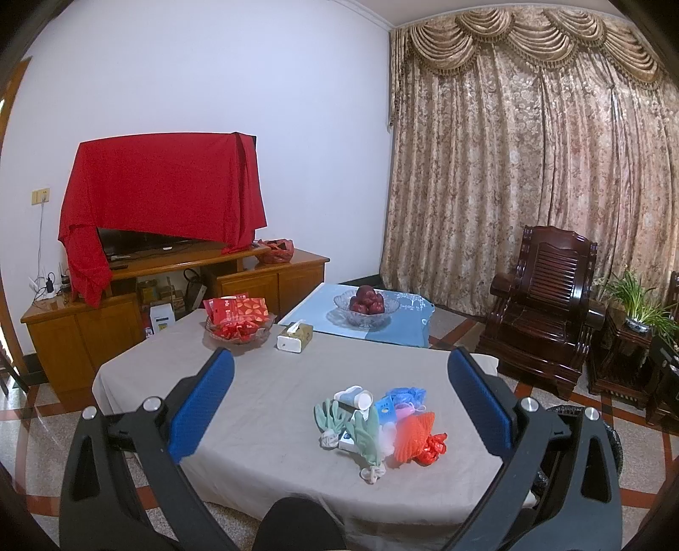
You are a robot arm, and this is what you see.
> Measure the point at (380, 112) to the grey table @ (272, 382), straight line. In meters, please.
2.896 metres
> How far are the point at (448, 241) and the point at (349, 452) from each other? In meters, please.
2.360 metres
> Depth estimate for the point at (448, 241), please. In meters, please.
2.445 metres
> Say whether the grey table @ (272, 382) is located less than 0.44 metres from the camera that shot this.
no
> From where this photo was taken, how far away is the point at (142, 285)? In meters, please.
1.342 metres
